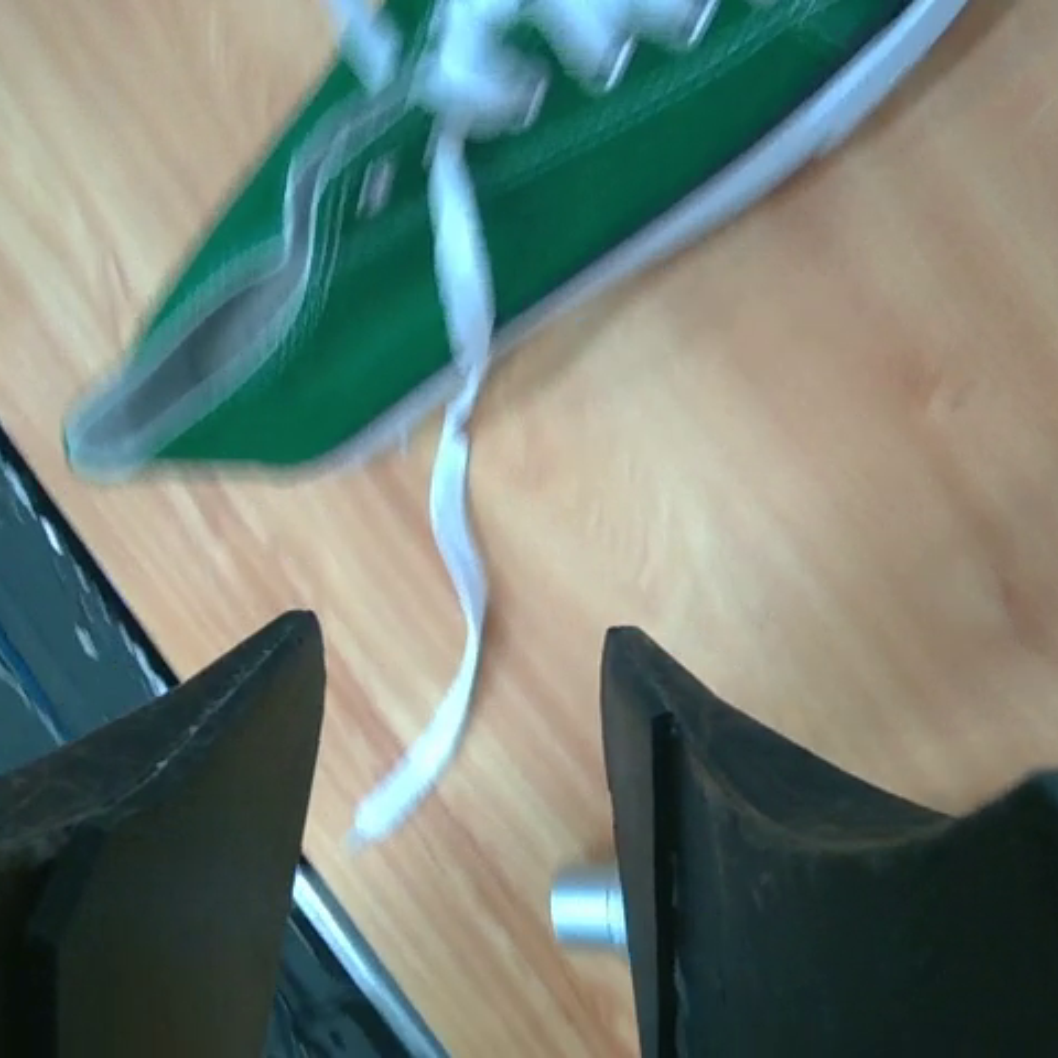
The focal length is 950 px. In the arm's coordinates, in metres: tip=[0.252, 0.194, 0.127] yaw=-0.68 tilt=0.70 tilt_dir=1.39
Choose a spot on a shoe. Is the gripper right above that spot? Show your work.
Shoe: at (527, 142)
Spot straight below the gripper: (643, 476)
Error right in the image ≈ -0.014 m
Error up in the image ≈ 0.080 m
Image right, in the arm's axes = (cos(yaw), sin(yaw)) = (cos(-0.68), sin(-0.68)) = (0.778, -0.629)
Image up, in the arm's axes = (-sin(yaw), cos(yaw)) = (0.629, 0.778)
Move = error right × image right + error up × image up = -0.014 × (0.778, -0.629) + 0.080 × (0.629, 0.778) = (0.039, 0.071) m
Goal = tip + move = (0.252, 0.194) + (0.039, 0.071) = (0.291, 0.265) m
Length of the move = √(0.039² + 0.071²) = 0.081 m
Lined up (within 0.02 m)? 0.081 ≥ 0.02, so no
